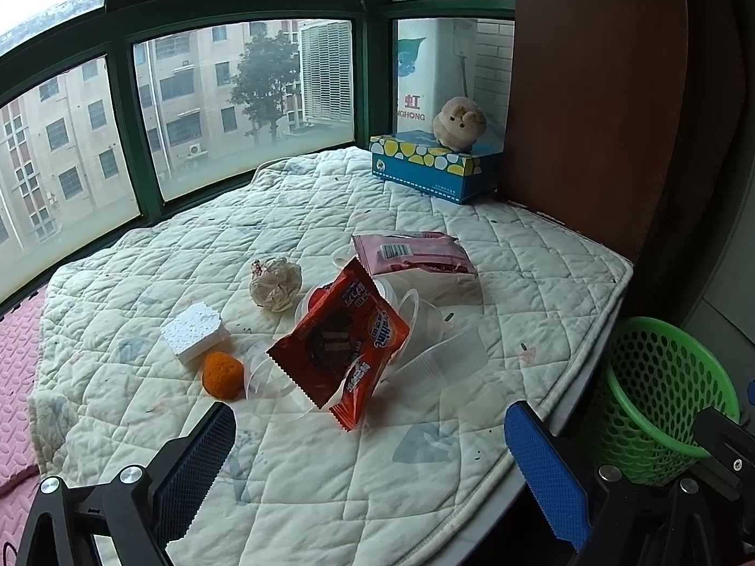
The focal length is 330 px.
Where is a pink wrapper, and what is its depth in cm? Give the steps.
Position in the image: (414, 255)
Endpoints: (357, 254), (466, 253)
Size in pixels = sqrt((466 - 357)^2 + (254 - 253)^2) = 109 px
Actual size: about 12.0 cm
Distance from the camera = focal length * actual size / size in pixels = 330 * 12.0 / 109 = 36.3 cm
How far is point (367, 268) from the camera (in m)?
0.332
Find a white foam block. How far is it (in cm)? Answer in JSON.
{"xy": [194, 330], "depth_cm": 30.0}
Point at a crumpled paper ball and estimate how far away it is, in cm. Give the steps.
Position in the image: (276, 284)
Endpoints: (275, 257), (275, 313)
Size in pixels = 313 - 257 = 56 px
Actual size: about 6.0 cm
Distance from the camera = focal length * actual size / size in pixels = 330 * 6.0 / 56 = 35.4 cm
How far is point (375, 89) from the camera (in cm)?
76.4
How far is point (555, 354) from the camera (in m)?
0.293
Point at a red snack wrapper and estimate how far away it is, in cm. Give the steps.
Position in the image: (341, 344)
Endpoints: (306, 307), (384, 370)
Size in pixels = sqrt((384 - 306)^2 + (370 - 307)^2) = 100 px
Actual size: about 7.8 cm
Distance from the camera = focal length * actual size / size in pixels = 330 * 7.8 / 100 = 25.7 cm
